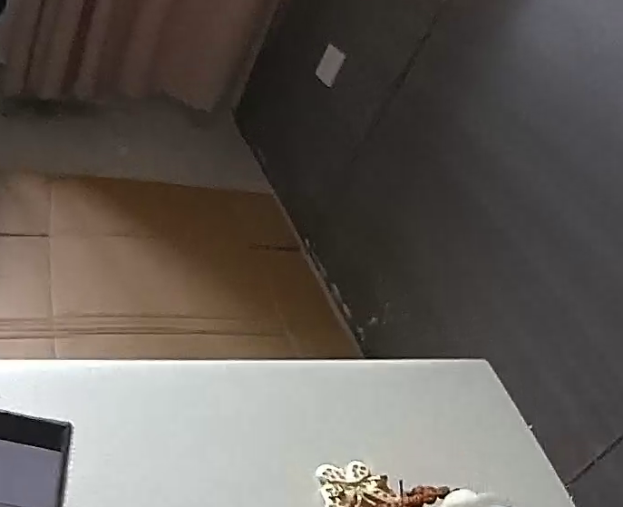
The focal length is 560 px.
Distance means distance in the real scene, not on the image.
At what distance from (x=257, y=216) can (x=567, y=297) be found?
785 mm

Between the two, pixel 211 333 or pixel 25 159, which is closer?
pixel 211 333

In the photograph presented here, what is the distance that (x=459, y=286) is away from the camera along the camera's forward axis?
2.834ft

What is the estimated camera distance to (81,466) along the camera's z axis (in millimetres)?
200

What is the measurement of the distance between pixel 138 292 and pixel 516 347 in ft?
2.083

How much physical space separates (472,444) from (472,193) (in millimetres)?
624

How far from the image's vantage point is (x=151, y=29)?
54.09 inches

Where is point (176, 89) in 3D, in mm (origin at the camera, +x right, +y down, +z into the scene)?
(-379, -486, 1532)

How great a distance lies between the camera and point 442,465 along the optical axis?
10.91 inches

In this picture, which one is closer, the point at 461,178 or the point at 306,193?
the point at 461,178

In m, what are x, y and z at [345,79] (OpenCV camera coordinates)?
(0.074, -0.396, 1.215)

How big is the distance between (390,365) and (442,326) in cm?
58.3

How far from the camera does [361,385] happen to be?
304 millimetres

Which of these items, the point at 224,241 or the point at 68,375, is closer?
the point at 68,375

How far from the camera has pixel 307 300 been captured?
3.684 feet

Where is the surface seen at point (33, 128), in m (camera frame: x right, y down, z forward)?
(-0.694, -0.354, 1.280)

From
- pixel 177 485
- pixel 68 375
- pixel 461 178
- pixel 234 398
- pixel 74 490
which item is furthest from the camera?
pixel 461 178

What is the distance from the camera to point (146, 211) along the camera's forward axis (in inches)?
45.71

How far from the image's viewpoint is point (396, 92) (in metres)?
1.059

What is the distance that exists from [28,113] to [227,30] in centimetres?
56.9

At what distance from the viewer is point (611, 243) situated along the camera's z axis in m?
0.644

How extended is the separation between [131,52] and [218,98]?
0.990ft

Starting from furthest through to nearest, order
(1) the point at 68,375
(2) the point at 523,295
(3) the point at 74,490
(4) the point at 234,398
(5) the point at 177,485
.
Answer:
(2) the point at 523,295 > (4) the point at 234,398 > (1) the point at 68,375 > (5) the point at 177,485 > (3) the point at 74,490
